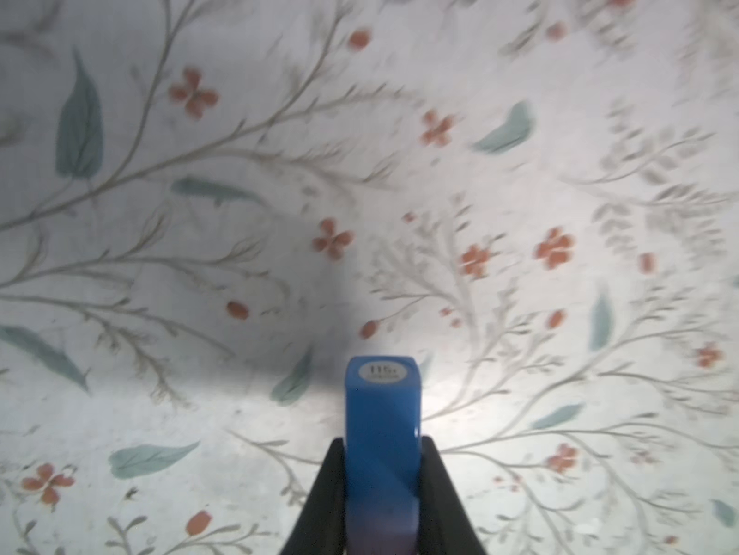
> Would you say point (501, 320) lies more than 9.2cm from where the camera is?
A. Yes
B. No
A
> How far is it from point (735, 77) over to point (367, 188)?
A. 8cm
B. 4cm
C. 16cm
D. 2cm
C
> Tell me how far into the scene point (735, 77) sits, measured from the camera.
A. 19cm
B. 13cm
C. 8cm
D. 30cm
B
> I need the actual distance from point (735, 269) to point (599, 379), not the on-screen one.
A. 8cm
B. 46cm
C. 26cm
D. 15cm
A
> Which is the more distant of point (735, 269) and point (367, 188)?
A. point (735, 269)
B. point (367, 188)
A
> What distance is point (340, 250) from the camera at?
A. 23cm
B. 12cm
B
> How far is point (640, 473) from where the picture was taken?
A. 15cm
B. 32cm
A
